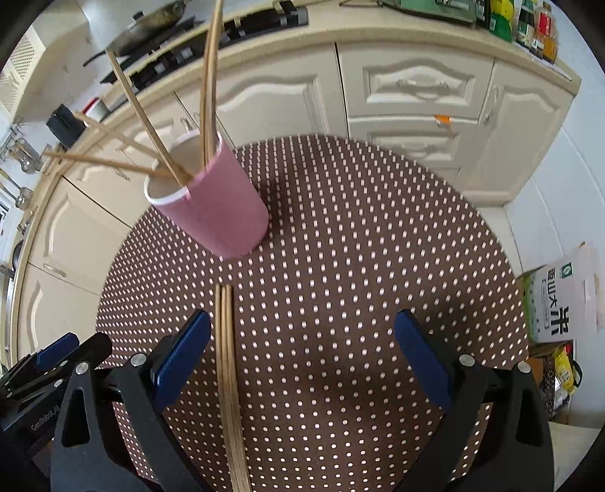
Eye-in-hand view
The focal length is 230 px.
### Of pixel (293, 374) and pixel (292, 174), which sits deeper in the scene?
Pixel (292, 174).

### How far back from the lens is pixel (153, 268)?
10.1 inches.

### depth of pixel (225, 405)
6.6 inches.

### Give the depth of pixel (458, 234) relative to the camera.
7.5 inches.

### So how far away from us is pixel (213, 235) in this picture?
7.5 inches.

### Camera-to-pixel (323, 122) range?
21.5 inches.

